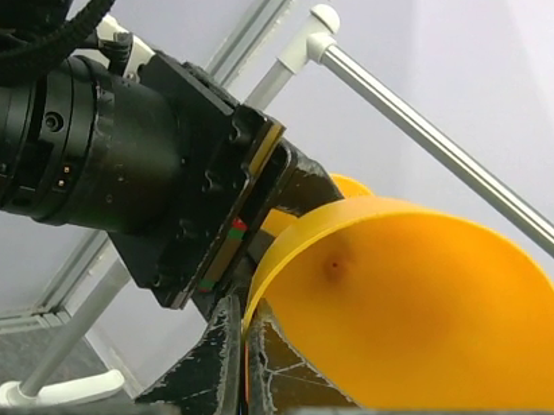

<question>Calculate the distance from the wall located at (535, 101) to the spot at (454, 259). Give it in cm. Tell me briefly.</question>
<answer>Straight line: 55.9 centimetres.</answer>
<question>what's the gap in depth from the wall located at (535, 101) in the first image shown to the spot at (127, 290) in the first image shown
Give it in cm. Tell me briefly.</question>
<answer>19.0 centimetres more distance.</answer>
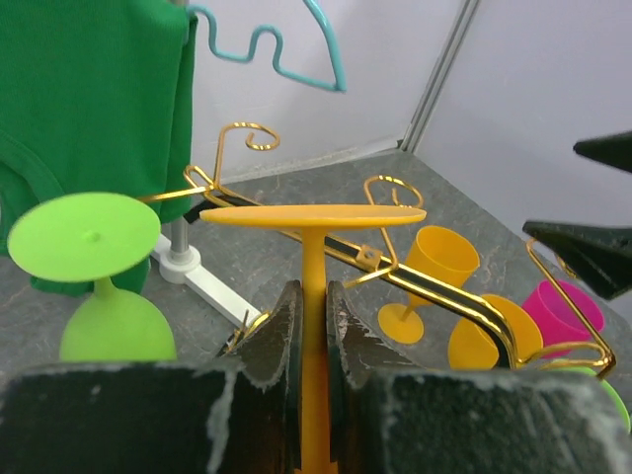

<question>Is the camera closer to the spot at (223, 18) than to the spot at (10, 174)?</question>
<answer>No</answer>
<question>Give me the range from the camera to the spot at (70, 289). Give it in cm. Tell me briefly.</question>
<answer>Roughly 38.9 centimetres.</answer>
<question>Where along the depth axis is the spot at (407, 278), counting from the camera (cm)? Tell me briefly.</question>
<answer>Around 26.3 centimetres.</answer>
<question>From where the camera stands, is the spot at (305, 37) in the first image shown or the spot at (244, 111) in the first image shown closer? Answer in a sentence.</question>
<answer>The spot at (244, 111) in the first image shown is closer.</answer>
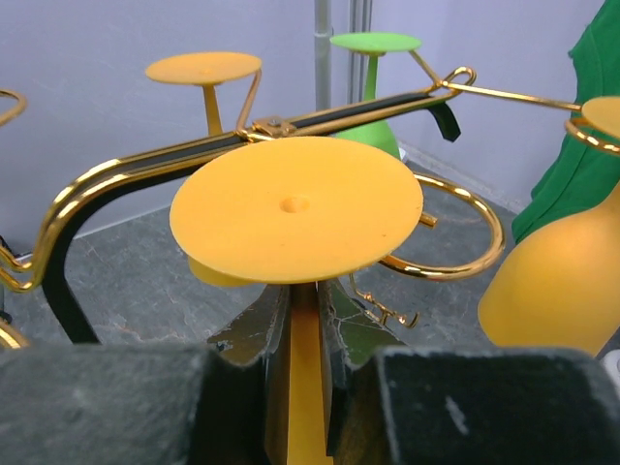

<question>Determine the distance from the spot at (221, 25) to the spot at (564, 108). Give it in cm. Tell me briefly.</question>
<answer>Somewhere around 57.6 centimetres.</answer>
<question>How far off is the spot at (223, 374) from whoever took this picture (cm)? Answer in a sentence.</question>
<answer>That's 4.2 centimetres.</answer>
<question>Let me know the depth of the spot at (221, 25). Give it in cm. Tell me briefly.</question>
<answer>63.4 centimetres or so.</answer>
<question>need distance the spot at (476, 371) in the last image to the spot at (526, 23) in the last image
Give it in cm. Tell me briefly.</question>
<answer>~62.3 centimetres</answer>
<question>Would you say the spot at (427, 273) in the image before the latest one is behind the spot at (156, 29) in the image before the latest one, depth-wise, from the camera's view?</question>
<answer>Yes</answer>
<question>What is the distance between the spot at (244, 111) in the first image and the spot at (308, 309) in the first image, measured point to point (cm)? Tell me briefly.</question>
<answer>Approximately 7.4 centimetres.</answer>
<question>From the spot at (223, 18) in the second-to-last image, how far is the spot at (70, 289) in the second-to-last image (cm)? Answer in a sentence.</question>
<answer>That's roughly 42.3 centimetres.</answer>
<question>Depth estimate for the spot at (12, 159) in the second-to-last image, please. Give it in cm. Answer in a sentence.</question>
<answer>The camera is 29.5 centimetres from the spot at (12, 159) in the second-to-last image.</answer>
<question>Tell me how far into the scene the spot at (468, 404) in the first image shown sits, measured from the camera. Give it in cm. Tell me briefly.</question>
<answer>15.5 centimetres from the camera.</answer>
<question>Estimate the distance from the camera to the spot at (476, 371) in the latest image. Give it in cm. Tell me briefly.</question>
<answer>Maybe 3.3 centimetres.</answer>
